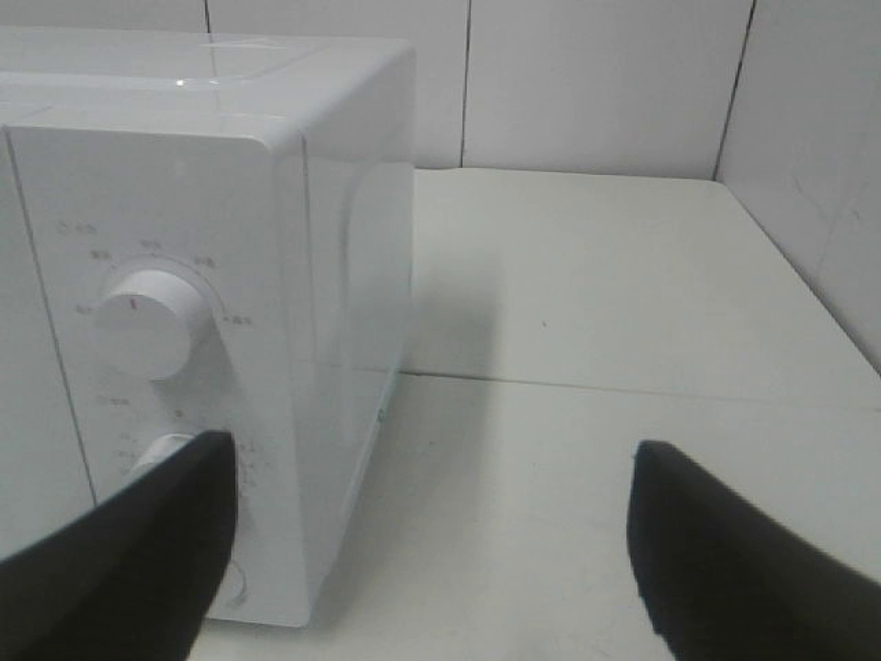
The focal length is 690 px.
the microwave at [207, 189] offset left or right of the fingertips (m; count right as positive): -0.077
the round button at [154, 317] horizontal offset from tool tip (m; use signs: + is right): -0.098
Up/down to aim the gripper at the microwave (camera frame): up
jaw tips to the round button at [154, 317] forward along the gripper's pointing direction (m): 0.125
